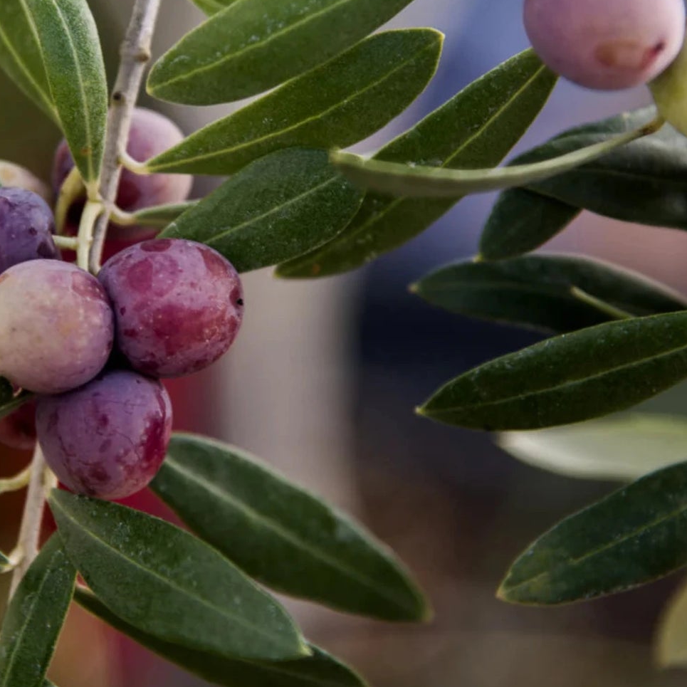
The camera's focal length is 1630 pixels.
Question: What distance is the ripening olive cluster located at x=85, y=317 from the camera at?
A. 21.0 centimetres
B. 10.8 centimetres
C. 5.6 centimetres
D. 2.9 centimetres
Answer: A

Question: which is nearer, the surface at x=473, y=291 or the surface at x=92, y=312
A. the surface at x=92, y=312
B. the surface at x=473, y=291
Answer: A

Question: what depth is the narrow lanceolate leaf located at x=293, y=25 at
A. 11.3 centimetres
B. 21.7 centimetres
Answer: B

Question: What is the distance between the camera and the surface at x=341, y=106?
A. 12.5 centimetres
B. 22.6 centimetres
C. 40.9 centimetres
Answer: B

